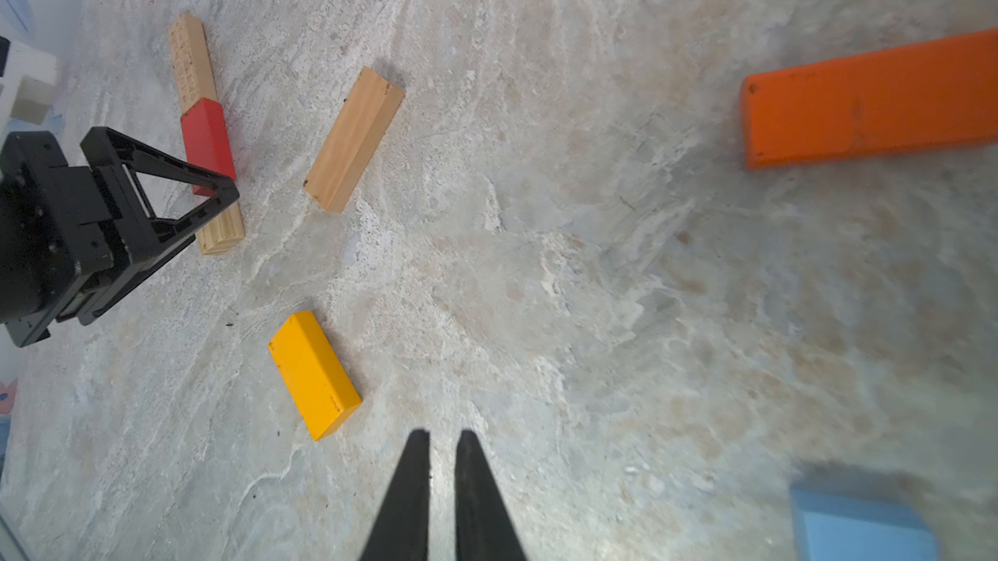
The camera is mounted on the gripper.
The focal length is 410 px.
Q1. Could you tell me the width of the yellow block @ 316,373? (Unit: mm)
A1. 34 mm

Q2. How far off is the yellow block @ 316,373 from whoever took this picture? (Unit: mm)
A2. 224 mm

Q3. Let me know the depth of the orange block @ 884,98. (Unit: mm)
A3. 127 mm

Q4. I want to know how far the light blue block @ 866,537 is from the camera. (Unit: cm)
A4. 12 cm

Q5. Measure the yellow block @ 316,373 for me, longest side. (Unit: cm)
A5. 6 cm

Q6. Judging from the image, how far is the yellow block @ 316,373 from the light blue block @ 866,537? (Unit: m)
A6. 0.22 m

